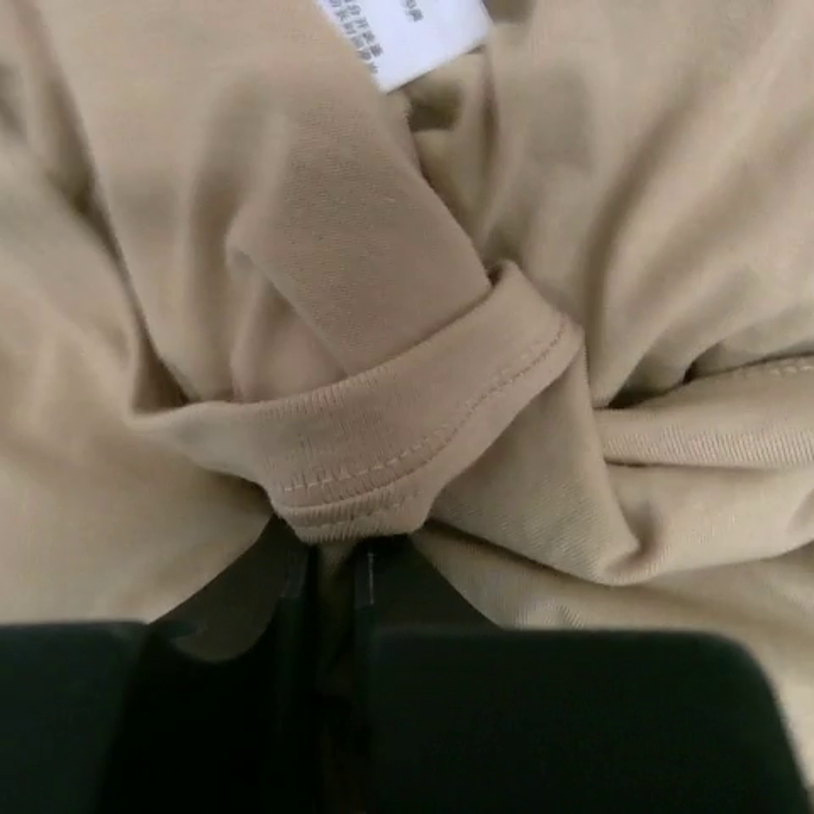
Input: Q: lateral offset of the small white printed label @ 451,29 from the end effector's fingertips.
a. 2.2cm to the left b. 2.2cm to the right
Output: b.
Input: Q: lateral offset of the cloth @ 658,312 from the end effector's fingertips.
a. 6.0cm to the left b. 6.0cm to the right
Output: b.
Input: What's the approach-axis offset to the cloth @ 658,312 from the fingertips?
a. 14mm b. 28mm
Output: a.
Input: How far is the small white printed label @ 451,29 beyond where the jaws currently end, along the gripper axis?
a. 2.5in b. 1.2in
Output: a.
